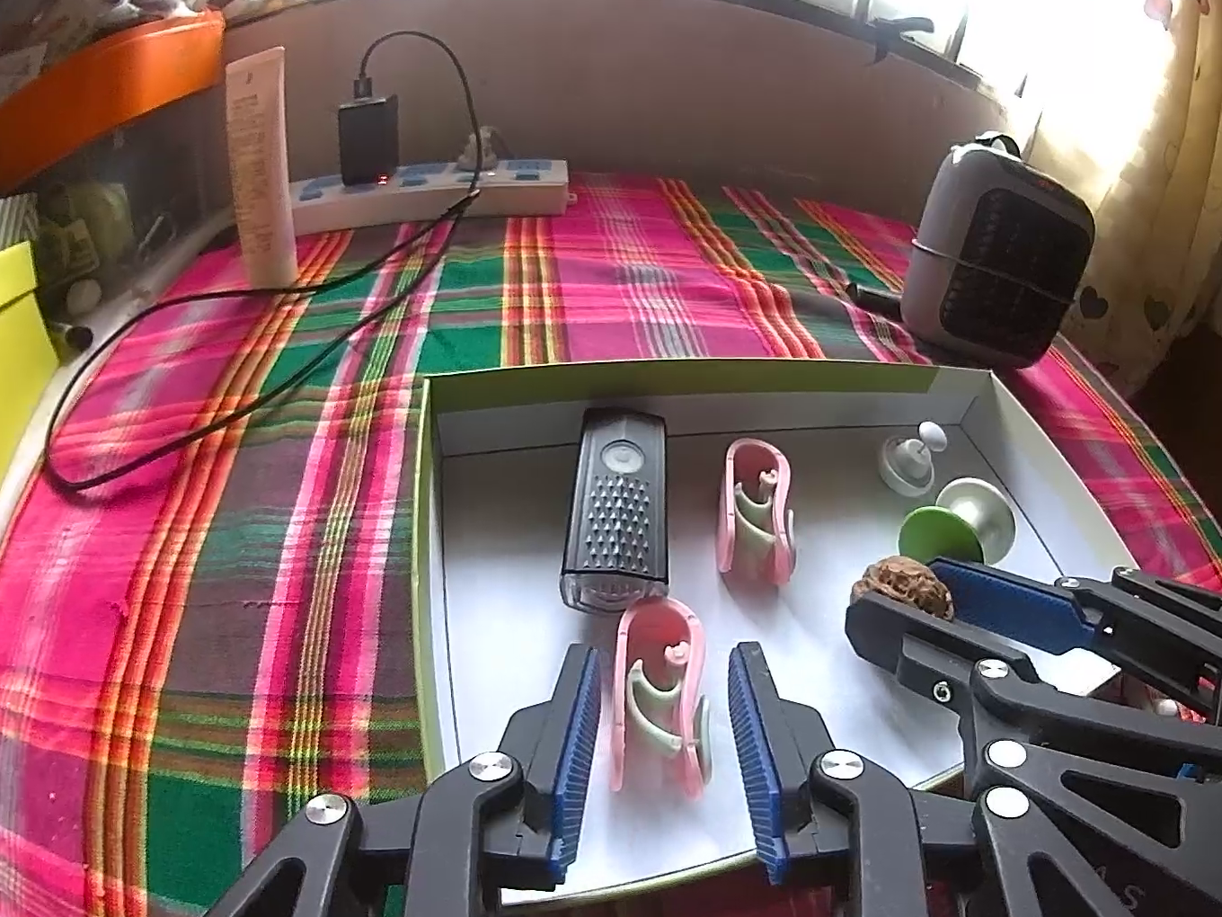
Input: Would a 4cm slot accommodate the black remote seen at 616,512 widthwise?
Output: Yes
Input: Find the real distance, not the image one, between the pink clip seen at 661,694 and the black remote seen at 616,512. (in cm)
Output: 5
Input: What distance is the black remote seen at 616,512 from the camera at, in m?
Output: 0.15
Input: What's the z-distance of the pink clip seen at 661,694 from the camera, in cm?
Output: 12
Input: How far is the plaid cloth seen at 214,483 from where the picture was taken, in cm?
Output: 16
